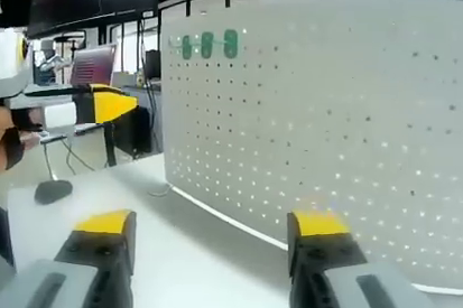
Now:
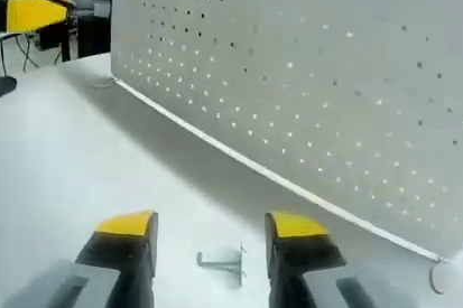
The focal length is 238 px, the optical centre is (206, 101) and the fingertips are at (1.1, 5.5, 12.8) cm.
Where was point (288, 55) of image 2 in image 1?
[324, 141]
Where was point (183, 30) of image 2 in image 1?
[228, 131]
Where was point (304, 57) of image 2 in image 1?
[338, 141]
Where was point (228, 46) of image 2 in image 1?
[269, 142]
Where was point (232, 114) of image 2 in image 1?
[278, 199]
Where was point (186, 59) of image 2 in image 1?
[233, 157]
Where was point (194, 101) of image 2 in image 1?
[243, 191]
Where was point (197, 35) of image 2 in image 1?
[241, 134]
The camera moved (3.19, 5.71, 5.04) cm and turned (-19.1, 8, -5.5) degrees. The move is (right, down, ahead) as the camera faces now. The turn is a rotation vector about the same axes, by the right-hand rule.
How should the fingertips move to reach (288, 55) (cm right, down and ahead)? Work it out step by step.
In image 1: (324, 141)
Lens distortion: too large to triangulate
Estimated depth ≈ 23.7 cm
Right of the camera ≈ 8.7 cm
Down from the camera ≈ -4.9 cm
From the fingertips = (right, down, depth) − fingertips = (8.7, -4.9, 23.7) − (1.1, 5.5, 12.8) = (7.6, -10.4, 10.9) cm
Would closing now pinch that exact spot? no
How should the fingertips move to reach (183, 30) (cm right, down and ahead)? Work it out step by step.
In image 1: (228, 131)
Lens distortion: too large to triangulate
Estimated depth ≈ 32.2 cm
Right of the camera ≈ -3.2 cm
Down from the camera ≈ -10.0 cm
From the fingertips = (right, down, depth) − fingertips = (-3.2, -10.0, 32.2) − (1.1, 5.5, 12.8) = (-4.3, -15.5, 19.4) cm
Would closing now pinch that exact spot? no
